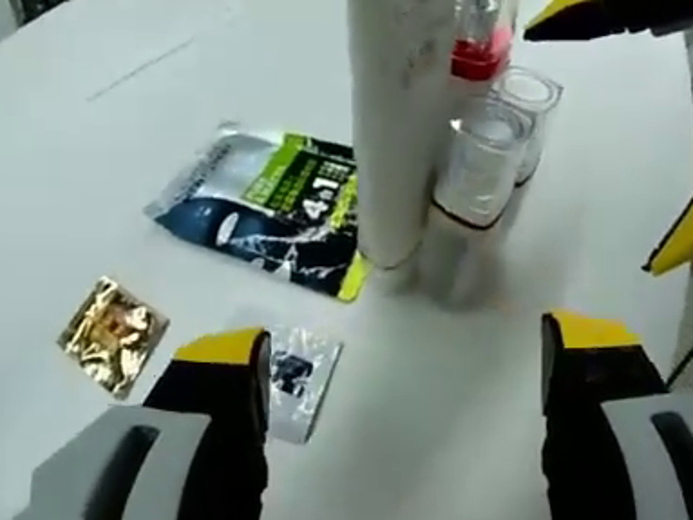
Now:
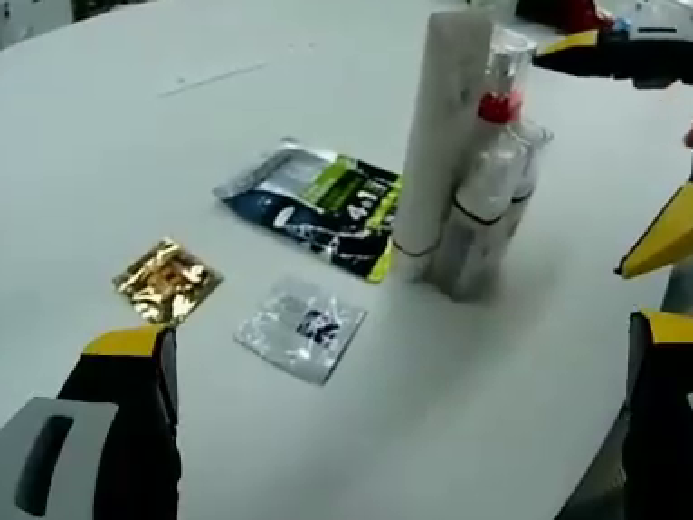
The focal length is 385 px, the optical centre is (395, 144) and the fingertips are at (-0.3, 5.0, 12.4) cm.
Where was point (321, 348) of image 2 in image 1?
[294, 399]
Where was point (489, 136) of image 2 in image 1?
[471, 107]
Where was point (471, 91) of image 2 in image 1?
[437, 42]
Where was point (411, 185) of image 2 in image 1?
[371, 182]
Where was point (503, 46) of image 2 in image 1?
out of view
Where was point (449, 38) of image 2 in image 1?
out of view
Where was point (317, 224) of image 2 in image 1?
[268, 233]
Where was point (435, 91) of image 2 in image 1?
[373, 52]
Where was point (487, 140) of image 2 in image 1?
[470, 113]
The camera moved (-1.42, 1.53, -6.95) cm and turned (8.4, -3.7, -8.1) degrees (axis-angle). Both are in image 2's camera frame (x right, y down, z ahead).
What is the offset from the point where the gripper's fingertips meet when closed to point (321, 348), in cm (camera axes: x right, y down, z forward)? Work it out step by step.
Match in image 1: (294, 399)
Lens distortion: too large to triangulate
Depth ~ 21.0 cm
Right of the camera ~ -4.6 cm
Down from the camera ~ 12.6 cm
From the fingertips = (right, down, depth) - fingertips = (-4.6, 12.6, 21.0) - (-0.3, 5.0, 12.4) = (-4.3, 7.6, 8.6) cm
Is that point where the fingertips would close? no
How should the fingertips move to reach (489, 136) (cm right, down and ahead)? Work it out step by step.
Match in image 1: (471, 107)
Lens distortion: small
With the camera's turn undone = (471, 107) rotated by (-8.4, 3.7, 8.1) degrees = (498, 176)
Disparity in y = 176 - 136 = 40 px
Pixels from centre = 176 - 144 = 32 px
Depth = (focal length * move down - pixels from centre * move ahead) / disparity = (385 * 1.53 - 32 * (-6.95)) / 40 = (589.05 - (-222.4)) / 40 = 811.45 / 40 = 20.3 cm
Right of the camera = (x - centre x) * depth / focal length = (489 - 395) * 20.3 / 385 = 5.0 cm
Down from the camera = (y - centre y) * depth / focal length = (136 - 144) * 20.3 / 385 = -0.4 cm
From the fingertips = (right, down, depth) - fingertips = (5.0, -0.4, 20.3) - (-0.3, 5.0, 12.4) = (5.3, -5.4, 7.9) cm
Is that point where the fingertips would close? no
